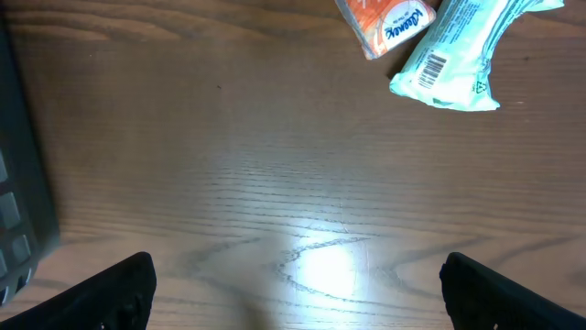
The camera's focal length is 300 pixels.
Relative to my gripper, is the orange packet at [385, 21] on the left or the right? Right.
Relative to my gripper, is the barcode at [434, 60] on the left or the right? Right.
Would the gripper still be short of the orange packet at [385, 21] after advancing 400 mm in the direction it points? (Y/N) N.
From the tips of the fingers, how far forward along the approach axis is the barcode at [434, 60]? 15.7 cm.
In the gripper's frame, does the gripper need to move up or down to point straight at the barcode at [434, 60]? Up.
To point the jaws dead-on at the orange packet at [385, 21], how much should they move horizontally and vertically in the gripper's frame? Right: 6.4 cm, up: 7.2 cm.
